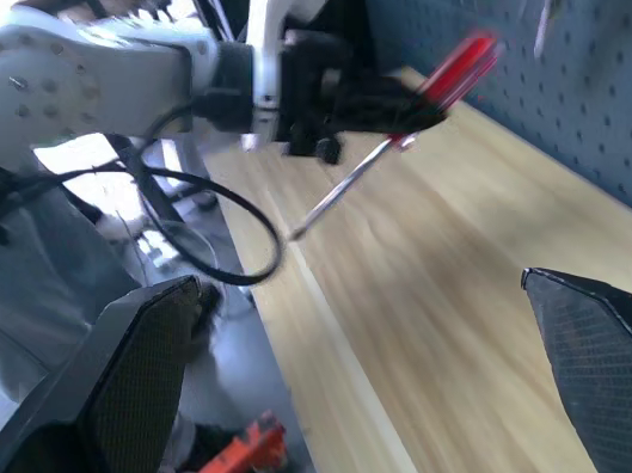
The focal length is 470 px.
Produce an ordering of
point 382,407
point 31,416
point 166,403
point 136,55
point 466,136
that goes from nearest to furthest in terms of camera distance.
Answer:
point 31,416 → point 166,403 → point 136,55 → point 382,407 → point 466,136

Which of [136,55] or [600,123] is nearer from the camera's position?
[136,55]

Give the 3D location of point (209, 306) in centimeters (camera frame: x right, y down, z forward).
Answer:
(-28.8, 19.1, 127.1)

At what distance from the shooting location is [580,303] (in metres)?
0.08

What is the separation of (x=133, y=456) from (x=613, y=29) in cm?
36.6

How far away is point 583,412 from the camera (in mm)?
80

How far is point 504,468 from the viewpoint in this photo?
251 millimetres

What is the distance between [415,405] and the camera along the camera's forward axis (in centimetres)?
28.8

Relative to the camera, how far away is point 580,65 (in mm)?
347

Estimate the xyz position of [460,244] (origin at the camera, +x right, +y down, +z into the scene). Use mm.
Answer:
(114, 6, 370)

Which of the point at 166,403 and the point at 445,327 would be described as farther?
the point at 445,327

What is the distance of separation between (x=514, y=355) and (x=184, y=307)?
0.842 feet

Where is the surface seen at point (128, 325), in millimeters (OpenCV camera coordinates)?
(-29, 14, 73)

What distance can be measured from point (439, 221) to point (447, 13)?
23.7 centimetres

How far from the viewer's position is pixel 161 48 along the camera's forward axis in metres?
0.23

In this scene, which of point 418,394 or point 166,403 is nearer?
point 166,403

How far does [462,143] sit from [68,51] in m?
0.35

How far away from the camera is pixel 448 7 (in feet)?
1.57

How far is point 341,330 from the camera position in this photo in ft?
1.12

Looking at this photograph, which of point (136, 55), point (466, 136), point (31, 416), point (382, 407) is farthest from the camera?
point (466, 136)

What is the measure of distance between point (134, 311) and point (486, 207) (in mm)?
359

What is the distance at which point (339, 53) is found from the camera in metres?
0.26
